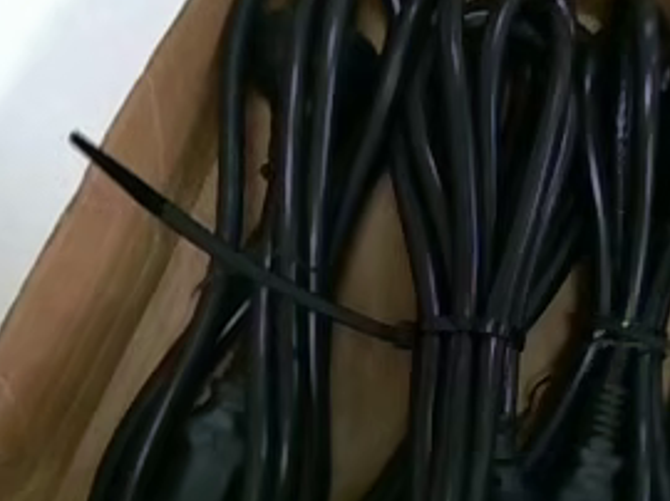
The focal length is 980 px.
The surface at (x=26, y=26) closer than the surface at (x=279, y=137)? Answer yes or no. No.
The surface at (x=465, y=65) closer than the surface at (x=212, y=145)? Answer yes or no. Yes.
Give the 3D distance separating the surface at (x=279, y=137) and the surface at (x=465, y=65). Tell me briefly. ~1.9 in
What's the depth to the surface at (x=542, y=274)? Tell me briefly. 9.8 in, roughly.
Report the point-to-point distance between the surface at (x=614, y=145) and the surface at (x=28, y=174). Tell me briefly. Somewhere around 6.3 in.
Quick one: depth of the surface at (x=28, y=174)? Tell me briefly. 10.9 in.
